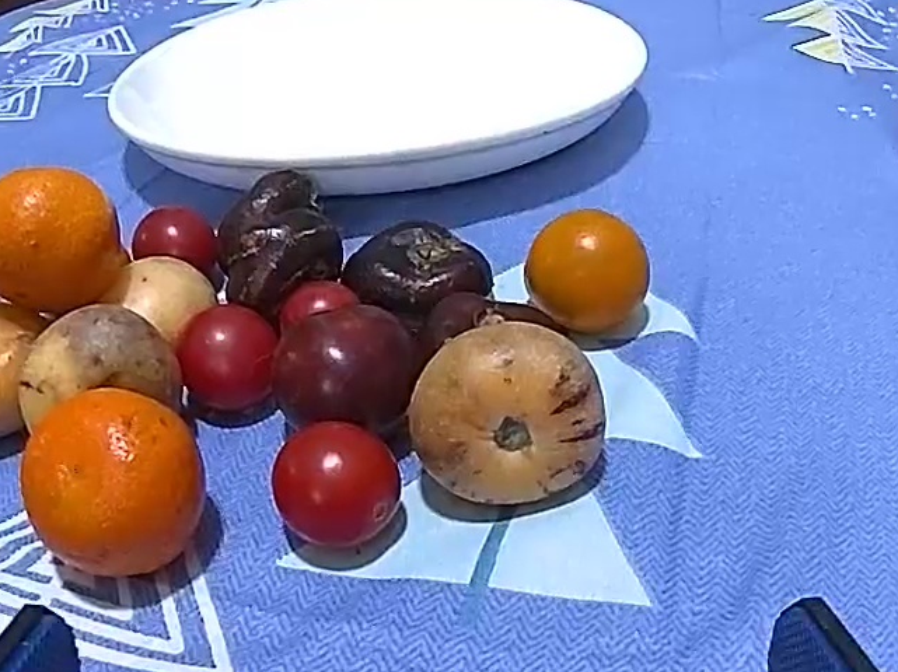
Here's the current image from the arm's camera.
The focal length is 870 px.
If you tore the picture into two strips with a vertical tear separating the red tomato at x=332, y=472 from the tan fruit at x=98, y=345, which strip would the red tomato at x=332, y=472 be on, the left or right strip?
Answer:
right
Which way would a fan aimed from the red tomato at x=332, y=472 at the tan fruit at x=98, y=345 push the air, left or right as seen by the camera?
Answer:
left
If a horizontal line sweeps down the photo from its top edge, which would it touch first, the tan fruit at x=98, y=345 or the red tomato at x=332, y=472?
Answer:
the tan fruit
